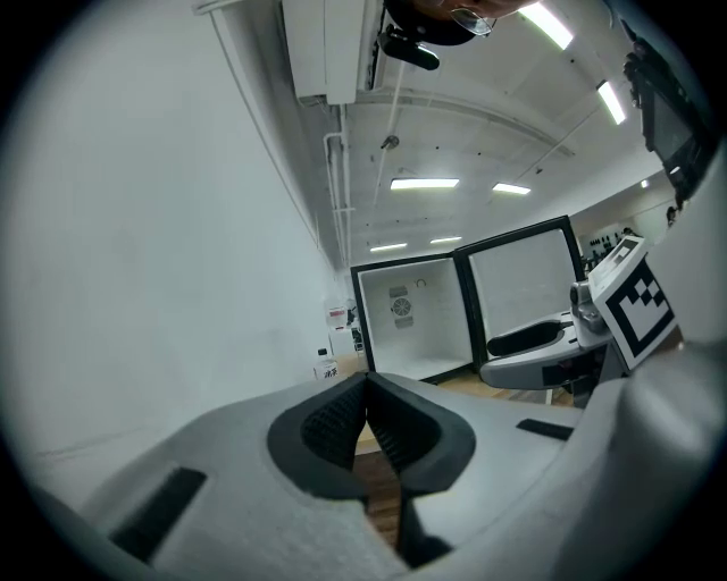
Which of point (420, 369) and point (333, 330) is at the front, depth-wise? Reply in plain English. Looks like point (420, 369).
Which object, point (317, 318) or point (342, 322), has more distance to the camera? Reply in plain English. Point (342, 322), I'd say.
